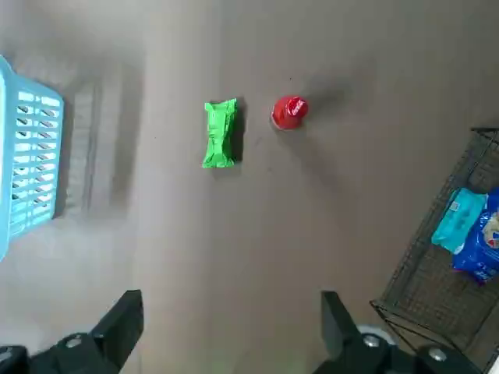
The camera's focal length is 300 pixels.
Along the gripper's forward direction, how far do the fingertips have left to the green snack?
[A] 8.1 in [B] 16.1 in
B
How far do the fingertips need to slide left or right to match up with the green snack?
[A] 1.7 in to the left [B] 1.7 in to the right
A
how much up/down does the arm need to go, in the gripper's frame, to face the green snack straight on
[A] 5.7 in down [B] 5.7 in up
B
